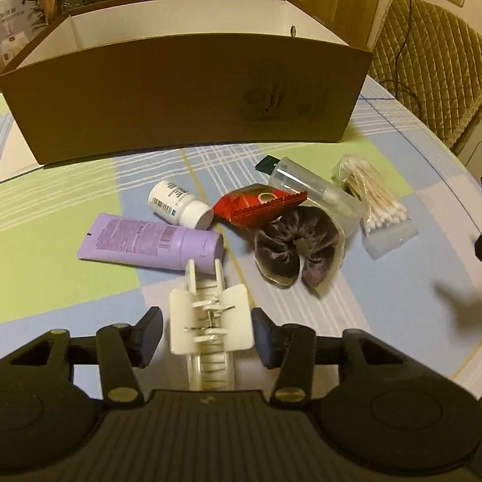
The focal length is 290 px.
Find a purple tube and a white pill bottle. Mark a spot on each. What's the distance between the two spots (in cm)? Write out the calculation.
Purple tube: pixel (151, 241), depth ≈ 19.4 cm
White pill bottle: pixel (178, 205), depth ≈ 20.8 cm
Difference in the image plane ≈ 3.2 cm
Depth difference = 20.8 - 19.4 = 1.4 cm
Straight-line distance = sqrt(difference in the image plane^2 + depth difference^2) = sqrt(3.2^2 + 1.4^2) = 3.5 cm
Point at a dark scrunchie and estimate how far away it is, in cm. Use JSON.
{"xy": [297, 249], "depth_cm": 18.6}
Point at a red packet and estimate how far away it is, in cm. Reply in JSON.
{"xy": [259, 203], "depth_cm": 17.9}
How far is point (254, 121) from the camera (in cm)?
25.8
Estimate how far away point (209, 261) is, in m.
0.182
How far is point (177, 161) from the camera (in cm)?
26.9
